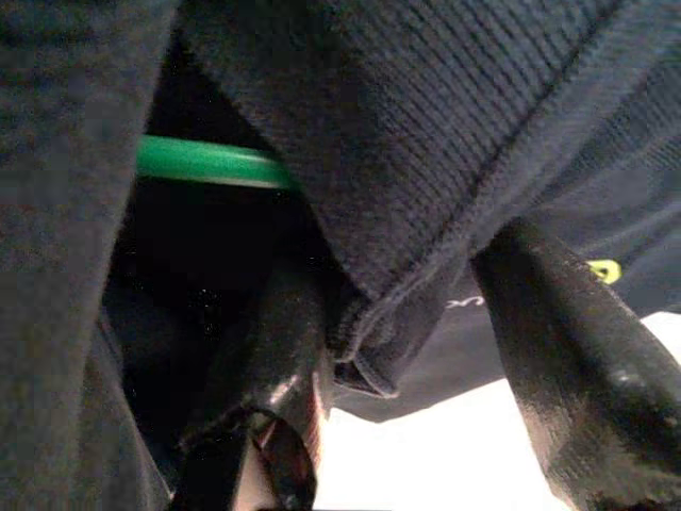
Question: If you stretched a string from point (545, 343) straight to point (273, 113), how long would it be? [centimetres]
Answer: around 5.3 cm

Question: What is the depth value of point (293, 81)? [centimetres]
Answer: around 6.1 cm

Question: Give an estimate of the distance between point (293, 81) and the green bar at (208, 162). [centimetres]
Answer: around 1.7 cm

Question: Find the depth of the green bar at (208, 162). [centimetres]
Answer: around 6.3 cm

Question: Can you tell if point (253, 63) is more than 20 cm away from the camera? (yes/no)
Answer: no

